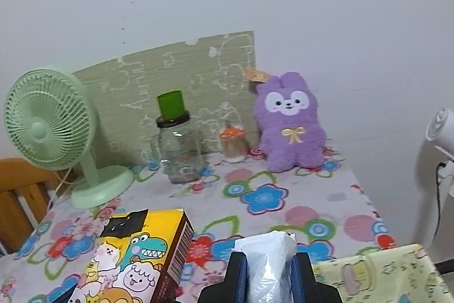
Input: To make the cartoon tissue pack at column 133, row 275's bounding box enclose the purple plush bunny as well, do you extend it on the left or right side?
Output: right
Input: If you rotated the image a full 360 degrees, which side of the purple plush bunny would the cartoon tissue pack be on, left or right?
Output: left
